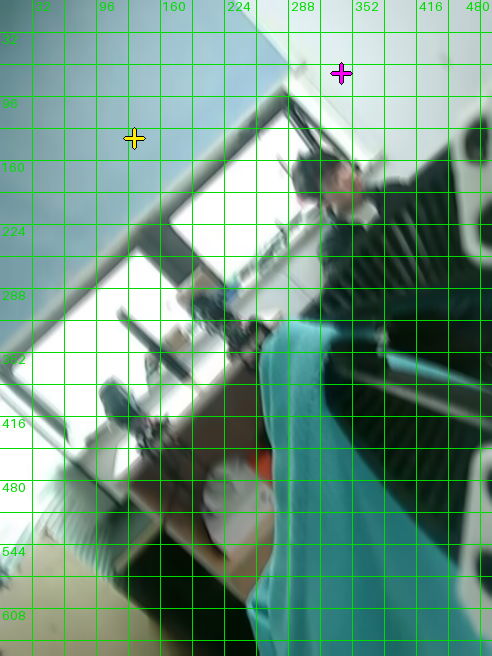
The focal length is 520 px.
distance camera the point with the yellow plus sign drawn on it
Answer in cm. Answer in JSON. {"value_cm": 214}
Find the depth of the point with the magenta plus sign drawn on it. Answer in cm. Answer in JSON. {"value_cm": 241}
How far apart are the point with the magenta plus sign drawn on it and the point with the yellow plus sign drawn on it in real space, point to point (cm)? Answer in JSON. {"value_cm": 102}
